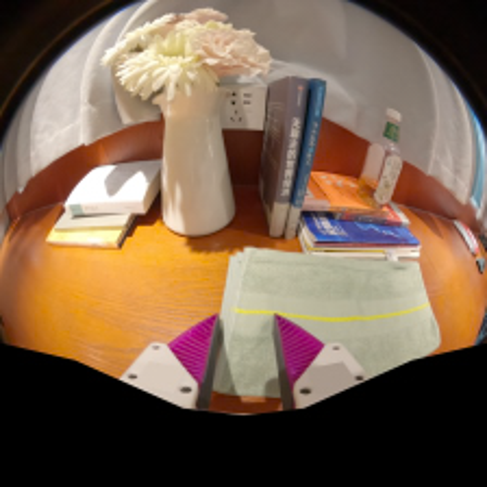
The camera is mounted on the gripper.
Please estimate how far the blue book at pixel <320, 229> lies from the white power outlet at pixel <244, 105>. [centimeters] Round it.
25
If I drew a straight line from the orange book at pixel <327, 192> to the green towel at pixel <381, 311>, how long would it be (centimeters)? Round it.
23
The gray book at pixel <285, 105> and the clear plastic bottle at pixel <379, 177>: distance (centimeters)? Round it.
21
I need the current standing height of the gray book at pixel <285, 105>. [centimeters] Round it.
23
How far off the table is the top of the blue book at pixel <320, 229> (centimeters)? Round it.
3
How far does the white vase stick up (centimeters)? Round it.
20
